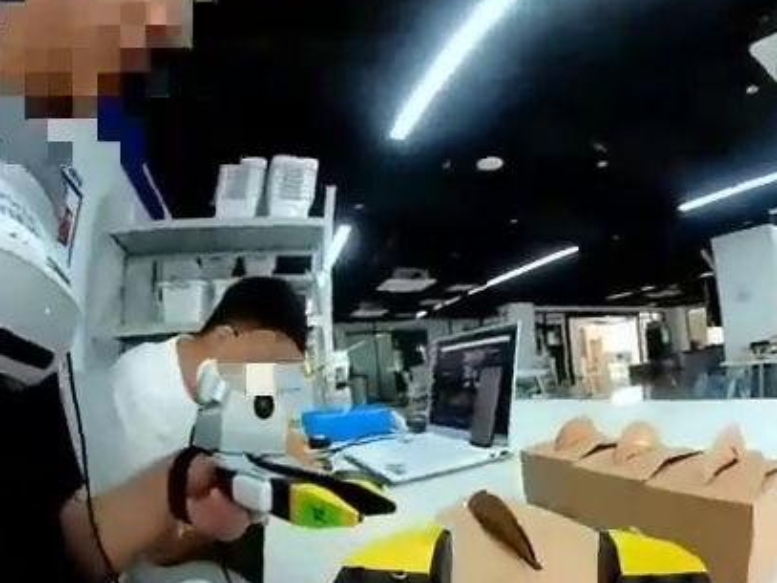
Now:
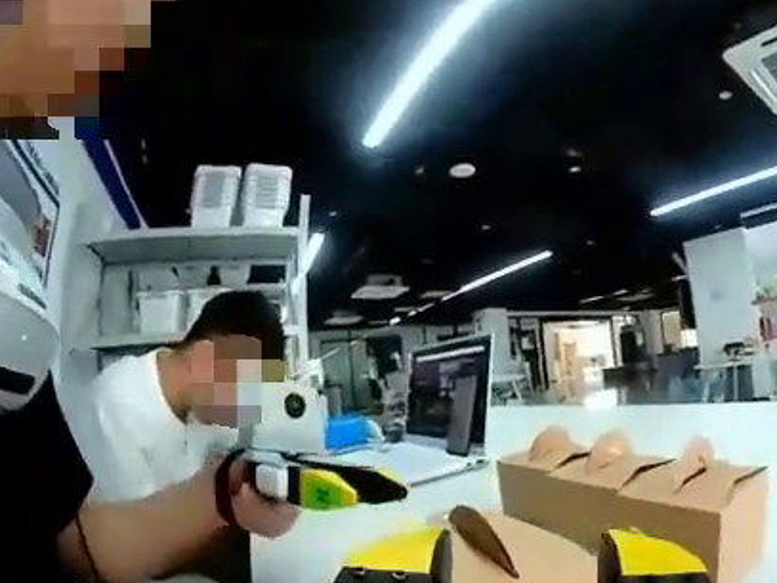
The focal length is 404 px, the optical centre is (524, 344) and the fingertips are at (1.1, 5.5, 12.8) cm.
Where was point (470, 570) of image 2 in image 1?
[491, 562]
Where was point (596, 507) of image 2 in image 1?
[623, 498]
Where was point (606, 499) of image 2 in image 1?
[633, 490]
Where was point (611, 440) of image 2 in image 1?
[639, 431]
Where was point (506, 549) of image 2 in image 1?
[529, 540]
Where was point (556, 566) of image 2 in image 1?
[582, 558]
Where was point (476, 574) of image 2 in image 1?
[497, 566]
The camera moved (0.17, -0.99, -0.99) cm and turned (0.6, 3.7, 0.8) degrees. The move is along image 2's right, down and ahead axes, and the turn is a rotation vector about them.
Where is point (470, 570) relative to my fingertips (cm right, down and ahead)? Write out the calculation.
In image 1: (491, 562)
Lens distortion: too large to triangulate
Estimated depth: about 17.9 cm
Right of the camera: about -2.7 cm
Down from the camera: about 11.4 cm
From the fingertips = (right, down, depth) - fingertips = (-2.7, 11.4, 17.9) - (1.1, 5.5, 12.8) = (-3.8, 5.9, 5.1) cm
Would closing now pinch that exact spot? no
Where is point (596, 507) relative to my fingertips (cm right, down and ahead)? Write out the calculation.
In image 1: (623, 498)
Lens distortion: small
Without the rotation = (623, 498) rotated by (-0.6, -3.7, -0.8) degrees = (598, 500)
Shift in y = 500 - 507 = -7 px, too small to triangulate
Estimated depth: about 32.2 cm
Right of the camera: about 6.2 cm
Down from the camera: about 14.0 cm
From the fingertips = (right, down, depth) - fingertips = (6.2, 14.0, 32.2) - (1.1, 5.5, 12.8) = (5.1, 8.5, 19.4) cm
Would closing now pinch that exact spot? no
